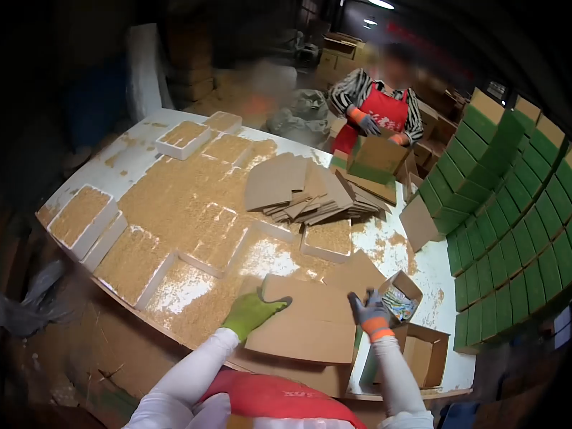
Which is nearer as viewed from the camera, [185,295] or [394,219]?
[185,295]

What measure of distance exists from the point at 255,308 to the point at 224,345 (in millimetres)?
104

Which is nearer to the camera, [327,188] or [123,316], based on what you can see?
[327,188]

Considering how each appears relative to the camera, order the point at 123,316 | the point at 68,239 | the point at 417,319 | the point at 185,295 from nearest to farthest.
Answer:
the point at 68,239, the point at 185,295, the point at 417,319, the point at 123,316

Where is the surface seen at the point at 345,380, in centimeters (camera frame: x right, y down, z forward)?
(20.3, 52.5, 53.3)

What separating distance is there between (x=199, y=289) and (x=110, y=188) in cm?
68.6

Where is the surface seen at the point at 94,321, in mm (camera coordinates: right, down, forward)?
(-1333, 794, 968)

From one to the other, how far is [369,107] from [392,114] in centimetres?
15.6

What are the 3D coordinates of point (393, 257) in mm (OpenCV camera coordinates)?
(507, 202, 932)

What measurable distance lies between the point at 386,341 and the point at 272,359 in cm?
32.7

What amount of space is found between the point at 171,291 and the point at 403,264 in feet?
3.239

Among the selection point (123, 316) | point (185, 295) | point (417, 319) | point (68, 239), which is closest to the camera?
point (68, 239)

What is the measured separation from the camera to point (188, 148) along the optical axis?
3.006ft

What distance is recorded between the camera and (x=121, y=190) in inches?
32.21

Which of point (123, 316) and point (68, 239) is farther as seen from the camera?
point (123, 316)

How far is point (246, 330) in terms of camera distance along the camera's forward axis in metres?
0.375

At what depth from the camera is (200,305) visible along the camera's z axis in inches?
24.31

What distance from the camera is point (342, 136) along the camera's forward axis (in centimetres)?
137.1

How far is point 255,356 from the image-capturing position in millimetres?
524

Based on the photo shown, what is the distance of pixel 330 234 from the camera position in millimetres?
840

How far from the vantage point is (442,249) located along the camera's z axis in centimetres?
105.1

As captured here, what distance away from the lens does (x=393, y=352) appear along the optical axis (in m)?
0.352

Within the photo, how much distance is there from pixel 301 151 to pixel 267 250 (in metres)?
0.695
